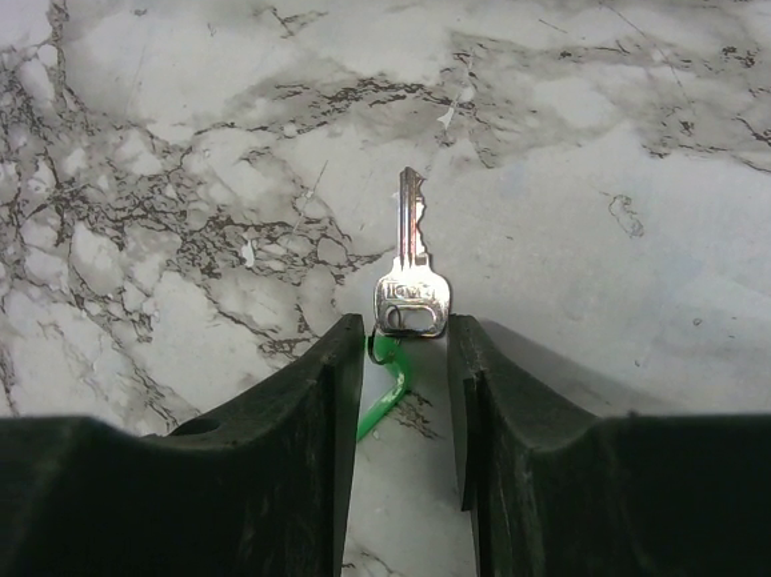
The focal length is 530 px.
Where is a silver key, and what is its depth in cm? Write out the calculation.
Location: (414, 296)
Edge pixels: (412, 169), (412, 335)
Size in pixels = 335 - 169 = 166 px
Actual size ≈ 5.1 cm
Distance = focal length * actual size / size in pixels = 530 * 5.1 / 166 = 16.3 cm
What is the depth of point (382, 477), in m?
0.159
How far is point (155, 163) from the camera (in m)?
0.212
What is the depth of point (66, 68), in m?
0.243
